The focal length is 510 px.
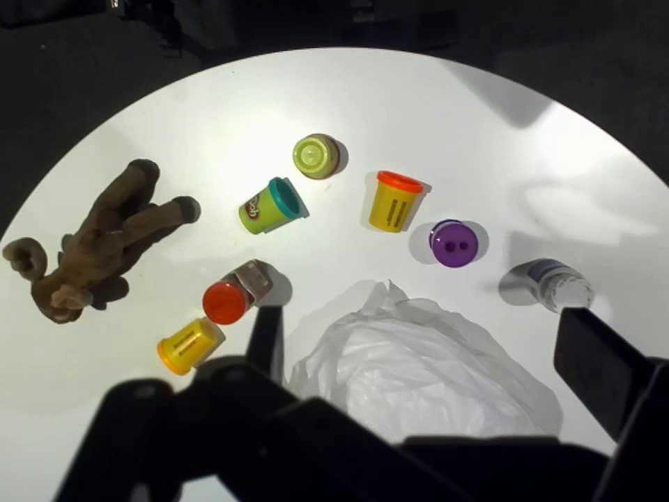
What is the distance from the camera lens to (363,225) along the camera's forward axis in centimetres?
58.1

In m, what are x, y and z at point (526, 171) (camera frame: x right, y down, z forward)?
(0.205, -0.085, 0.550)

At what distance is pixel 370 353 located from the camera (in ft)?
1.909

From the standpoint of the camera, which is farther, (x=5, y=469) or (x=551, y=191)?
(x=5, y=469)

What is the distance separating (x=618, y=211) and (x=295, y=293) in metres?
0.362

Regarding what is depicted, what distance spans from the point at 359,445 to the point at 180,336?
533 mm

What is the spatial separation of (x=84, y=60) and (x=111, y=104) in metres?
0.137

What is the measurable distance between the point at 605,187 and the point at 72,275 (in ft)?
1.917

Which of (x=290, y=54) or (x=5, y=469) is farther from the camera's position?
(x=5, y=469)

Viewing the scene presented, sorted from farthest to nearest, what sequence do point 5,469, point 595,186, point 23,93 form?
point 23,93, point 5,469, point 595,186

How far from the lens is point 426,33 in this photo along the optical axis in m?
1.275

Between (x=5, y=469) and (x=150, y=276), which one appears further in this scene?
(x=5, y=469)

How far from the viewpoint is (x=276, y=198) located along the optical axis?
1.782 feet

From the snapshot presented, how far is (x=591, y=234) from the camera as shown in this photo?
0.552 meters

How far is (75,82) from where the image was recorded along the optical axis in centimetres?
140.4

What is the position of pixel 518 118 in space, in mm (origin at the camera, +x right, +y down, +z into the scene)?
(193, -139, 543)

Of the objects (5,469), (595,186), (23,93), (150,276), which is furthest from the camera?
(23,93)

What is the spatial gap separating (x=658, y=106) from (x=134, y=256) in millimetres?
1279

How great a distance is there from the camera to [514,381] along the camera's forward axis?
588 millimetres

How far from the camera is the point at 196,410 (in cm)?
11.1

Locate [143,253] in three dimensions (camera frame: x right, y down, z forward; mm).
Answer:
(-233, 3, 620)

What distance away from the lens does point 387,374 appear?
591 mm

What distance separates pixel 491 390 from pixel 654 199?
0.877ft
